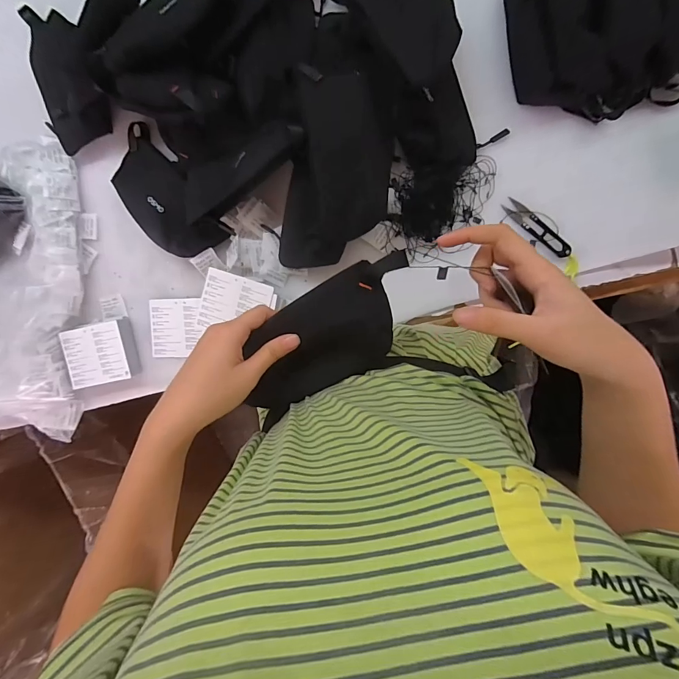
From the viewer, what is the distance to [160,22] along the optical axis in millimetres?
406

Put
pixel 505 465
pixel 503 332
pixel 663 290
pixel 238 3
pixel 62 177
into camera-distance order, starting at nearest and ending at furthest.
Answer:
pixel 505 465 → pixel 503 332 → pixel 238 3 → pixel 62 177 → pixel 663 290

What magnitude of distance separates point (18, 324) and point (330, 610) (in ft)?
1.918

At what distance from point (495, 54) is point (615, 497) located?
50.1 centimetres

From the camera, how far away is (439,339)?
0.410 m

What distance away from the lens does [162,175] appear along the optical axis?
1.657ft

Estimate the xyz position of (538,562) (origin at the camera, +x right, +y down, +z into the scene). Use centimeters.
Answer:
(8.8, 9.7, 17.9)

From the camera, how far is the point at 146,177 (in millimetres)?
509

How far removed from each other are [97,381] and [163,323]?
0.437ft

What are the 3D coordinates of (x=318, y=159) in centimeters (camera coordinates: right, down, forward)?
(-2.5, -21.5, 42.2)

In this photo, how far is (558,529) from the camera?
0.621 ft

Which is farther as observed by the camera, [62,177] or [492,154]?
[62,177]

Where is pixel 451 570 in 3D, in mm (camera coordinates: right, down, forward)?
(51, 104, 183)

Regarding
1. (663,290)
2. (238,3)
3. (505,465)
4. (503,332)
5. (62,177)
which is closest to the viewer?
(505,465)

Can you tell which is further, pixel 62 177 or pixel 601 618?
pixel 62 177

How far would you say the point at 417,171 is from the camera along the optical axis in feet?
1.578

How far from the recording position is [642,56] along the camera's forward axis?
15.67 inches

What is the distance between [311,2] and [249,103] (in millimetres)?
168

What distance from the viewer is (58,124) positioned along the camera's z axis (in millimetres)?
509

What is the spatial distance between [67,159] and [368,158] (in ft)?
1.555

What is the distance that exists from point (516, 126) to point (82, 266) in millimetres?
653

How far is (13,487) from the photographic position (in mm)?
1101
